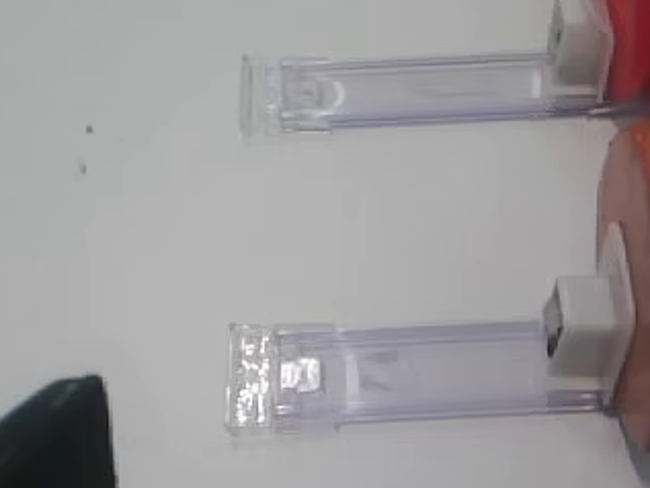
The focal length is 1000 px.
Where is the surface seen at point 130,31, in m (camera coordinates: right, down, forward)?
(-0.087, -0.095, 0.452)

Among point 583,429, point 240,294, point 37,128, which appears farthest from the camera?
point 37,128

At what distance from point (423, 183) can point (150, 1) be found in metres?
0.163

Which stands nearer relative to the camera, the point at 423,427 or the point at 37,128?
the point at 423,427

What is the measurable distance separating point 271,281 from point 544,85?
137mm

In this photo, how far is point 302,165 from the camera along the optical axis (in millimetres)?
401

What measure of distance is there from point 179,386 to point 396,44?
17.5 cm

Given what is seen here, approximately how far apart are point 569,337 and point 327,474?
94 mm

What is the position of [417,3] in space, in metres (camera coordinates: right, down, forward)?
(0.041, -0.108, 0.443)

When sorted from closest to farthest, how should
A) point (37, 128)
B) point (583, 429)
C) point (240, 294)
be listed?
point (583, 429), point (240, 294), point (37, 128)

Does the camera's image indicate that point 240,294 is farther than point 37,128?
No

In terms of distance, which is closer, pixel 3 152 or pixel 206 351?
pixel 206 351

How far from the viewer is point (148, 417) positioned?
353mm

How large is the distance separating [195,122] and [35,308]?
0.322ft

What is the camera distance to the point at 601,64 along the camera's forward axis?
36.9 cm

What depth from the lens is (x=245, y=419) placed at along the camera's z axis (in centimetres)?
34.7

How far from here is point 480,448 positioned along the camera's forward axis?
0.329 meters

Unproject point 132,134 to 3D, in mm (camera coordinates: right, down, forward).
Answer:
(-79, -45, 419)

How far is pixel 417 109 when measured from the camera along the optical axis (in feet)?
1.341

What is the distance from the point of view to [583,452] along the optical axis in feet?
1.060

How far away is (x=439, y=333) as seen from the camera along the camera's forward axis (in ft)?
1.155

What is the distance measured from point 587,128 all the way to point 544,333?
10.8 cm

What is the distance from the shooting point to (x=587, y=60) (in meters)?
0.370
